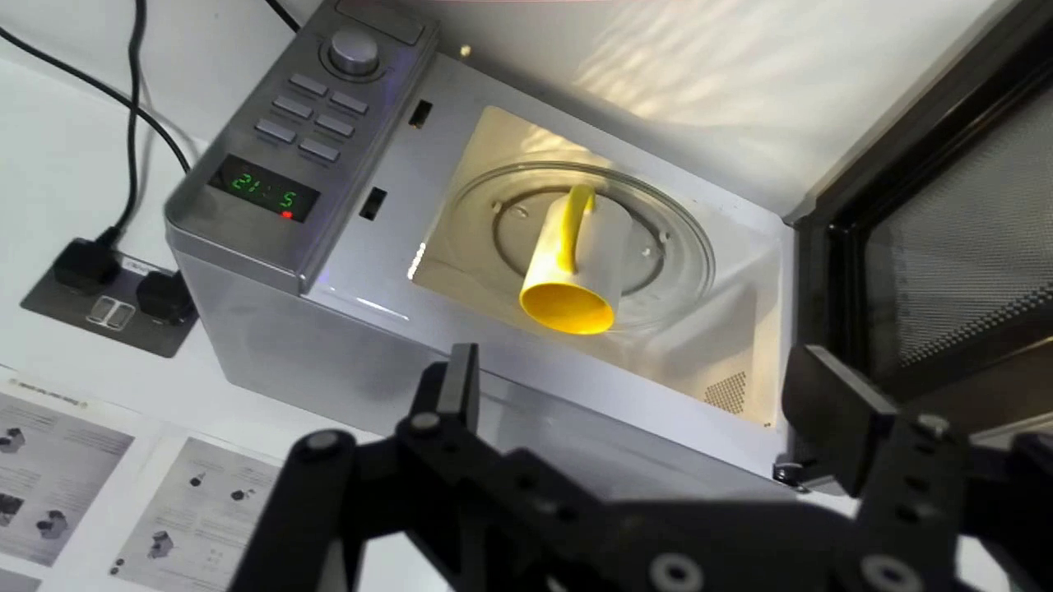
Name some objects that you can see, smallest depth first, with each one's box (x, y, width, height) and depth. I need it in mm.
- silver microwave oven: [165, 0, 888, 496]; 368 mm
- yellow and white mug: [519, 185, 113, 150]; 429 mm
- black power plug: [52, 228, 68, 66]; 543 mm
- black power plug: [136, 271, 58, 54]; 545 mm
- glass turntable plate: [444, 154, 271, 178]; 549 mm

